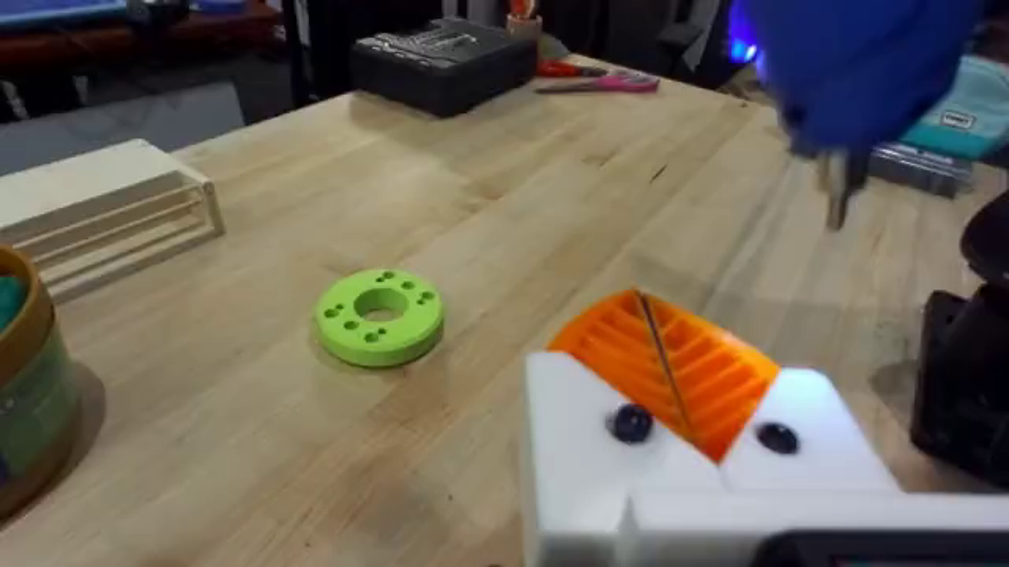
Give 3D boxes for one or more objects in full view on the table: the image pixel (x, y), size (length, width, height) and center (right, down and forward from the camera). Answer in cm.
- green round disc: [382, 317], [8.6, 8.4, 2.1], [-8.8, 2.7, 40.7] cm

